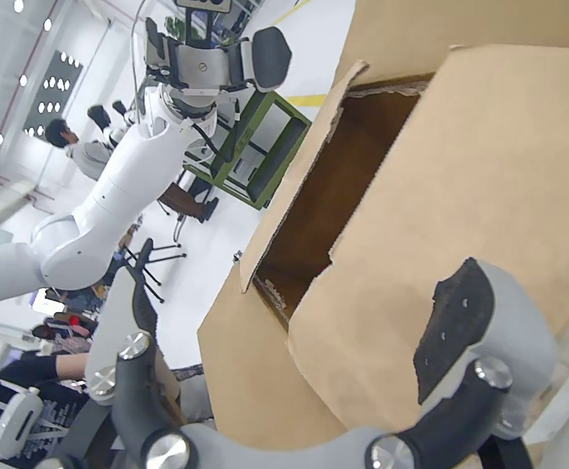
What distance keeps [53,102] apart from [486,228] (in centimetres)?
698.0

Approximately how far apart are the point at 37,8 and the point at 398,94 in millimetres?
7222

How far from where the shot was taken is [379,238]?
0.20 metres

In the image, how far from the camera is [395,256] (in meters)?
0.19

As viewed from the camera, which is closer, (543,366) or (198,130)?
(543,366)

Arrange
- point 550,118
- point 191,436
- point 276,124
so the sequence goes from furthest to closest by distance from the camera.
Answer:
1. point 276,124
2. point 550,118
3. point 191,436

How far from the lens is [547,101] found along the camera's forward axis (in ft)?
0.47

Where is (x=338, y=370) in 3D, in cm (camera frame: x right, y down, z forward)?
(3.4, 8.9, 18.8)

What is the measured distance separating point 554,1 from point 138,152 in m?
0.44

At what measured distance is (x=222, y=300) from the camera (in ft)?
1.24

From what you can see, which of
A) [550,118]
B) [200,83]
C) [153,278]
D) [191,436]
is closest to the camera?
[191,436]

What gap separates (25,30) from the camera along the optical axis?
486.8 centimetres

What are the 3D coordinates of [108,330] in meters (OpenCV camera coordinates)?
(-0.054, 0.029, 0.089)

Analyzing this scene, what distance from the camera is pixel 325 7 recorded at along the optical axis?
3.19 meters

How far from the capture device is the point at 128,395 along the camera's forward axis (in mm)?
68

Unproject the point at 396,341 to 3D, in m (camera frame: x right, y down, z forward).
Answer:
(0.063, 0.061, 0.164)

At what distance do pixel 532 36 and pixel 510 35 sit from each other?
0.049 feet

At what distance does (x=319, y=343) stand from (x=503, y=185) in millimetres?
152

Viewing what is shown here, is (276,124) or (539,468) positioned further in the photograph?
(276,124)

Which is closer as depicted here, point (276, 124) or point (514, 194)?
point (514, 194)

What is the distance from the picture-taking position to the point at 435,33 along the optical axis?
0.22 metres

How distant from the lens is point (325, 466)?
53mm

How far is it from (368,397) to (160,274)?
4241mm
